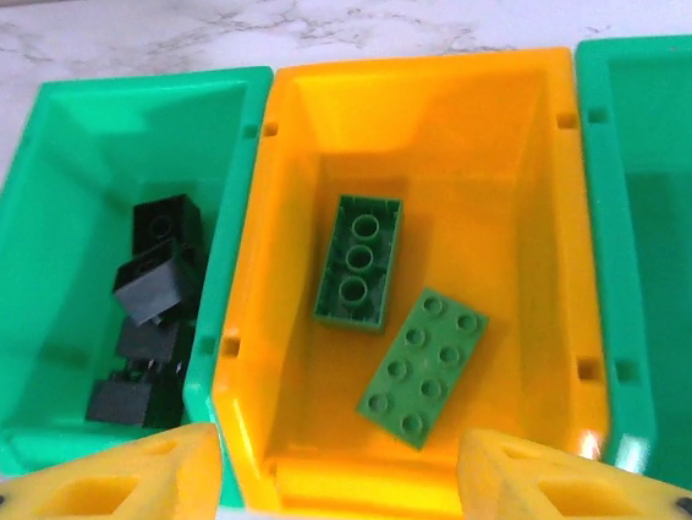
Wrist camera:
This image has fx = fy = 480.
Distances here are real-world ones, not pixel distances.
Question: How far apart, point to point, are the spot at x=120, y=4 and the spot at x=421, y=512?
Answer: 40.1 centimetres

Question: Which is closer to where the photo was taken from, the spot at x=421, y=512 or the orange bin at x=509, y=152?
Answer: The spot at x=421, y=512

Question: What distance separates the spot at x=670, y=379 from the camera?
Answer: 20.4 centimetres

Question: At what distance from the camera does the spot at x=62, y=250 appear?
Answer: 23.7 centimetres

Question: which one is more distant the spot at x=511, y=507 or the spot at x=585, y=454
Answer: The spot at x=585, y=454

Question: Of the spot at x=120, y=4 and the spot at x=339, y=409, is the latter farther from the camera? (Y/N)
Answer: N

Question: need distance the orange bin at x=509, y=152 to the spot at x=62, y=250
Answer: 22.5 centimetres

